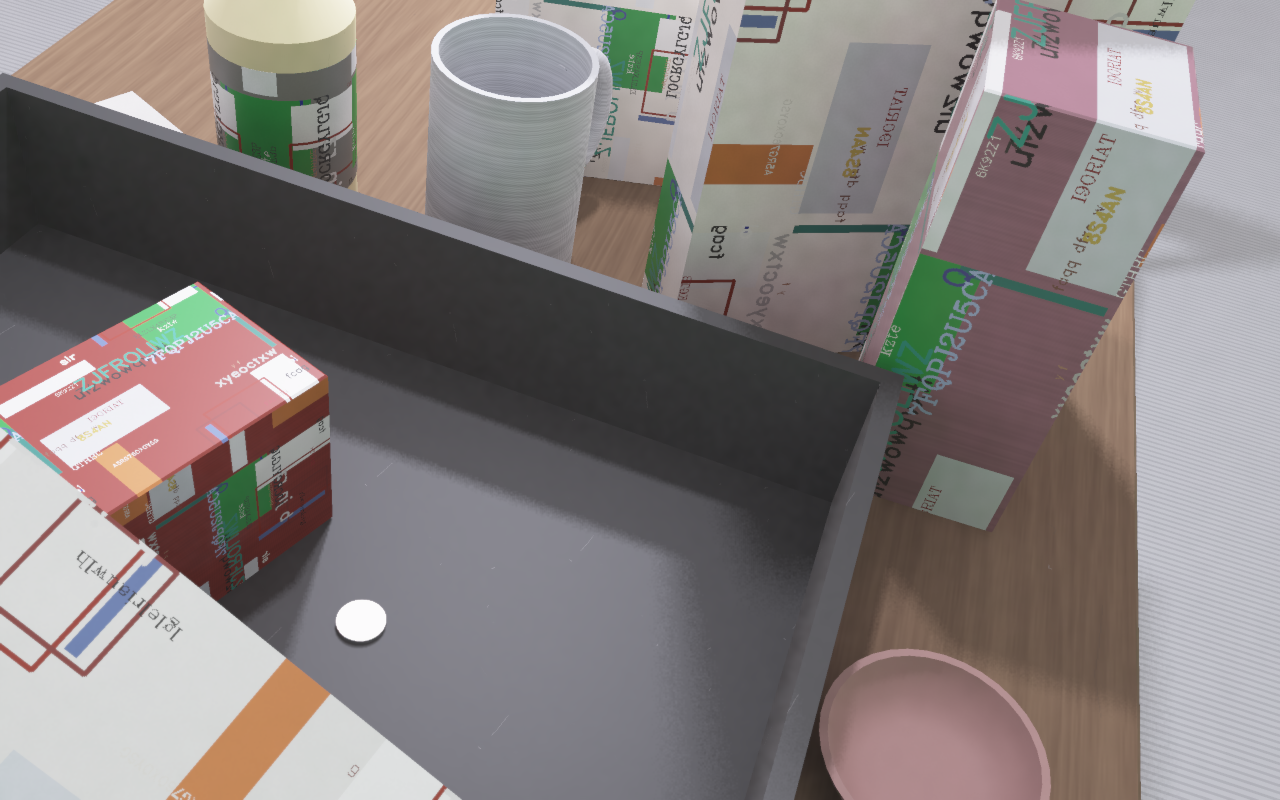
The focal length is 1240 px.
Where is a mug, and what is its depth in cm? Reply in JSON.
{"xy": [513, 141], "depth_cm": 52.9}
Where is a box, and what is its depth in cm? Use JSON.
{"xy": [1026, 246], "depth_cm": 43.6}
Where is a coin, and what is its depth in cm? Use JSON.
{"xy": [361, 621], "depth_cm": 44.7}
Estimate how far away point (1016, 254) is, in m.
0.439
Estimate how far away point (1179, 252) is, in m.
2.020
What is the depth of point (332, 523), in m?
0.479
